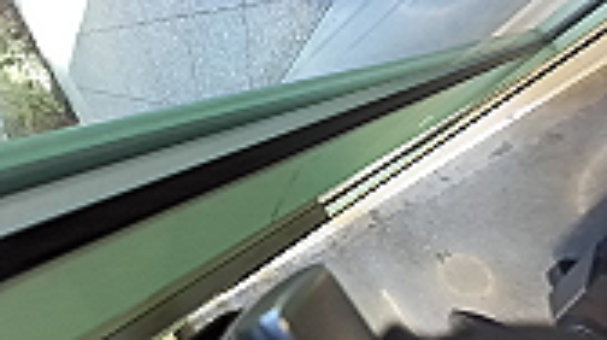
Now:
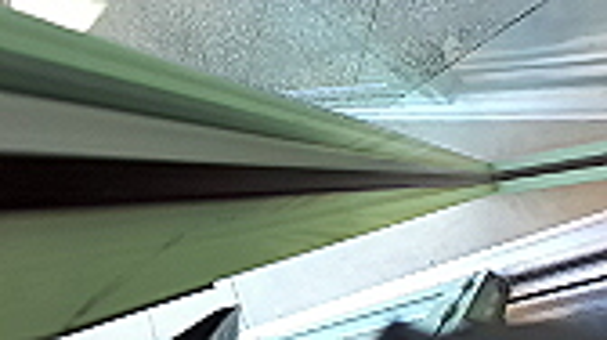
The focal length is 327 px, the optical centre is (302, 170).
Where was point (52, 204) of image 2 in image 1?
on the gripper
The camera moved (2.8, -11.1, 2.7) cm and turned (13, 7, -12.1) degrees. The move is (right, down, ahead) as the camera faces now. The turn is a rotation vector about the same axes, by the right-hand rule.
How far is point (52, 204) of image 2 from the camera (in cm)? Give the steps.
Match in image 1: it moves with the camera, so can't triangulate
Estimated depth ≈ 9.8 cm
